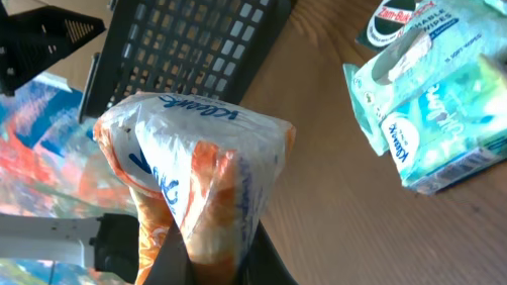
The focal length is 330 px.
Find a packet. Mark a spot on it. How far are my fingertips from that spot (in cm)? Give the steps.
Where the fingertips would meet: pixel (206, 241), depth ≈ 9.5 cm
Packet: pixel (463, 126), depth ≈ 17.5 cm
Ahead = object depth − fingertip depth = 17.5 − 9.5 = 8.0 cm
Right of the fingertips ≈ 13.8 cm
Down from the fingertips ≈ -3.2 cm
Distance = √(ahead² + right² + down²) = √(8.0² + 13.8² + (-3.2)²) = 16.3 cm
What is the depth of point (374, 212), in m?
0.247
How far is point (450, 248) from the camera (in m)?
0.187
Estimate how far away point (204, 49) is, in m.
0.577
